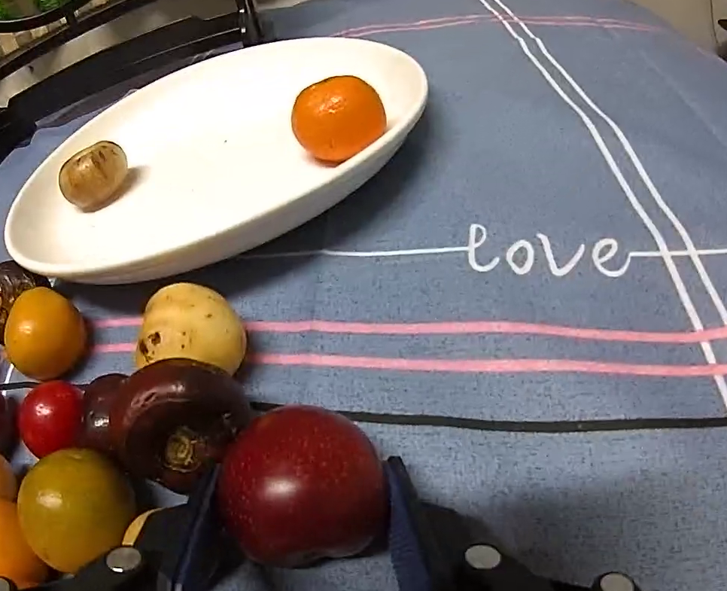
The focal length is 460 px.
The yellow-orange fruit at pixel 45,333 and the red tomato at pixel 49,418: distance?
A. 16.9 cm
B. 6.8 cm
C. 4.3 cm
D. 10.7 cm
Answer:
C
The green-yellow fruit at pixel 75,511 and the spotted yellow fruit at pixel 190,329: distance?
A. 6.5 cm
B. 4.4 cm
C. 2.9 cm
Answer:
A
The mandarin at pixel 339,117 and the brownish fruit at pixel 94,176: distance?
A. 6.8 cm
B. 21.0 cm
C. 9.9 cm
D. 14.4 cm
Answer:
D
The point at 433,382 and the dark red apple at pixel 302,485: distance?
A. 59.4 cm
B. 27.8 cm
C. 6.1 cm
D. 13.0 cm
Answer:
C
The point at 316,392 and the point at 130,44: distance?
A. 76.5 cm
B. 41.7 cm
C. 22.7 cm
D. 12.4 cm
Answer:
B
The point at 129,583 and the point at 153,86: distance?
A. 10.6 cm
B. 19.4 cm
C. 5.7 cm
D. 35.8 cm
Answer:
D
